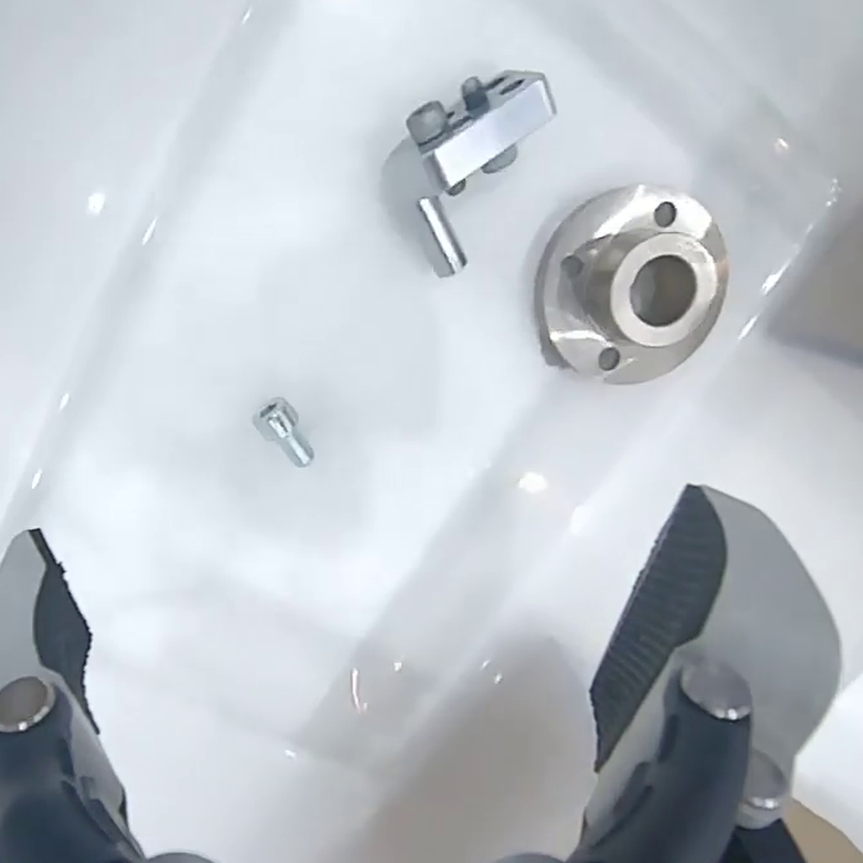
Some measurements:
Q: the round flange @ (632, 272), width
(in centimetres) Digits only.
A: 5.6
